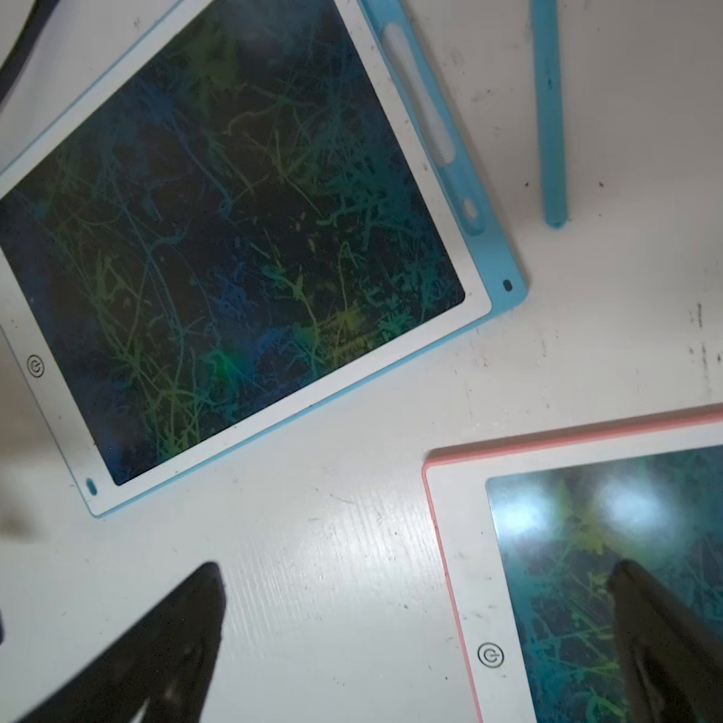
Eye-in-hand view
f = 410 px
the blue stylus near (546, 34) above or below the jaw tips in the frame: above
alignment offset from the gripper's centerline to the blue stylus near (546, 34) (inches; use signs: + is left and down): [-2, -5]
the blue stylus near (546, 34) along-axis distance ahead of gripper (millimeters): 132
